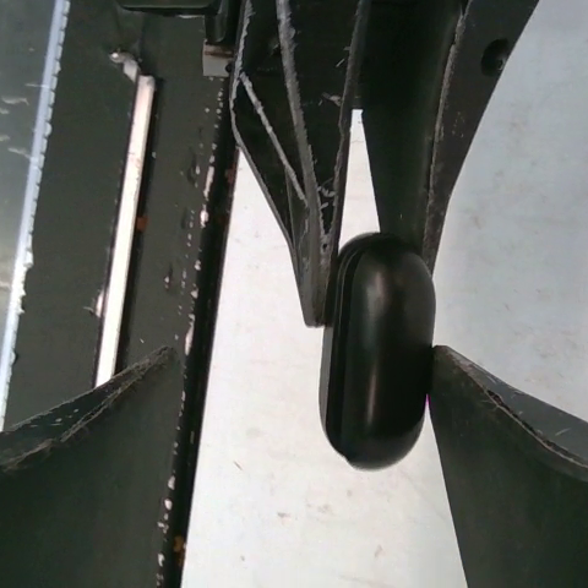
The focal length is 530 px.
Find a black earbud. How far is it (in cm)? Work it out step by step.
Location: (376, 361)
Edge pixels: (370, 469), (385, 234)
Apparent span = sqrt((385 - 370)^2 + (469 - 234)^2) = 235 px
Physical span ≈ 6.6 cm
Distance = focal length * physical span / apparent span = 530 * 6.6 / 235 = 14.9 cm
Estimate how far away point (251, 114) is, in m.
0.166
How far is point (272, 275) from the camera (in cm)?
32.4
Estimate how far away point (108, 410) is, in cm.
9.8
